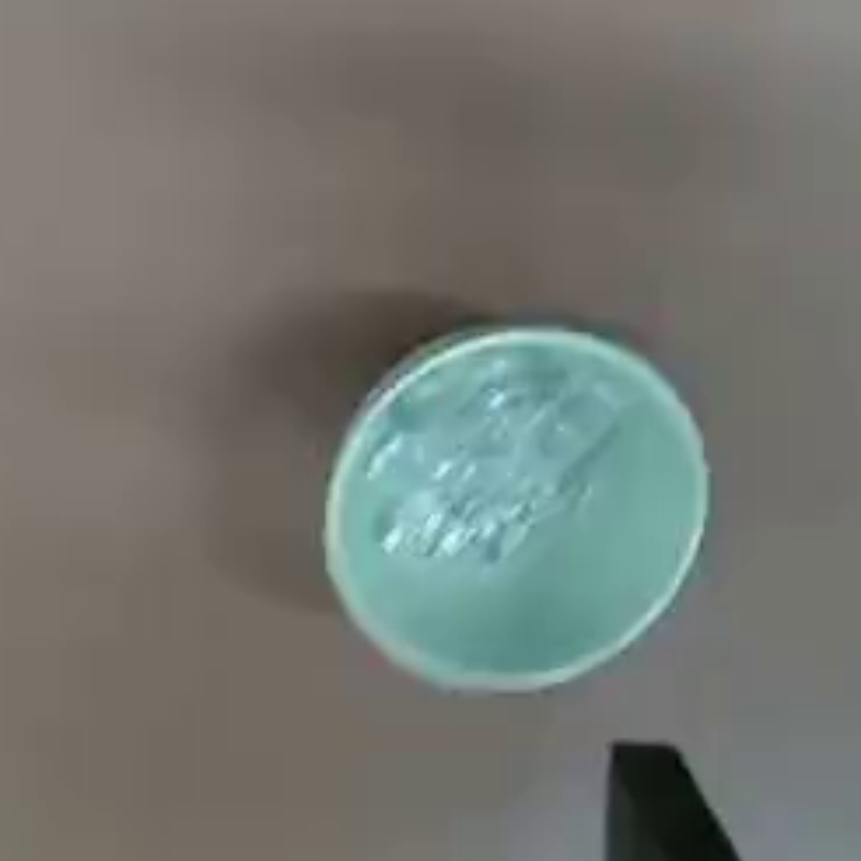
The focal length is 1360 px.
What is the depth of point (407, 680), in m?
0.50
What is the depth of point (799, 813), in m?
0.53
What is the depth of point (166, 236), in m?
0.44
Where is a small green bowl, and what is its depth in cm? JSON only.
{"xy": [537, 621], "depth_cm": 44.4}
